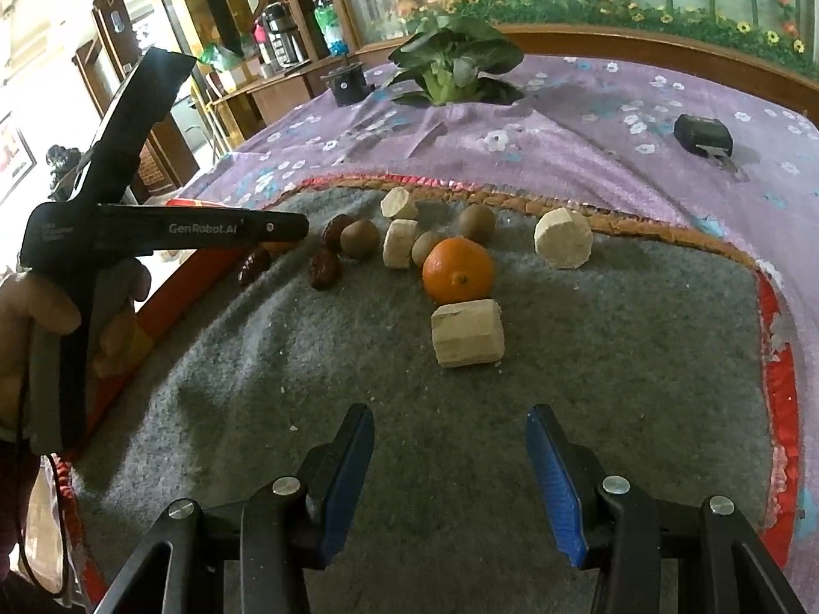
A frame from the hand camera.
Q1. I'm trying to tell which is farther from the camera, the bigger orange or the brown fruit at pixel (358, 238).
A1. The brown fruit is more distant.

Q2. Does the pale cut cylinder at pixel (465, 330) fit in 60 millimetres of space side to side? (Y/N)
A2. Y

